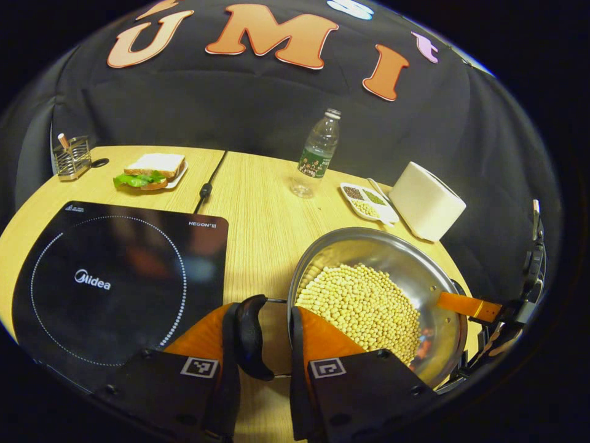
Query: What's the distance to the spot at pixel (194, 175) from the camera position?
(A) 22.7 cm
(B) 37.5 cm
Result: (B)
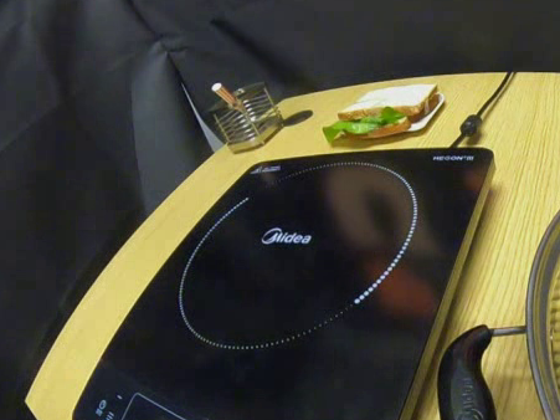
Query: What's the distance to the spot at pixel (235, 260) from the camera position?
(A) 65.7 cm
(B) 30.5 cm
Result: (B)
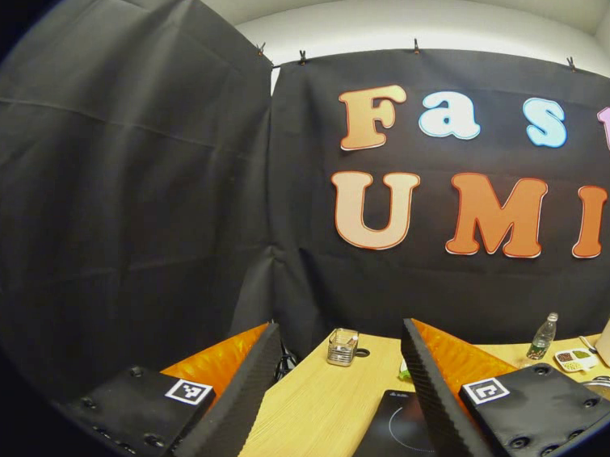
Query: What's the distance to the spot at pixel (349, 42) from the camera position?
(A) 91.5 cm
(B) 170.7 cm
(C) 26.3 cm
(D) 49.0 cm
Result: (A)
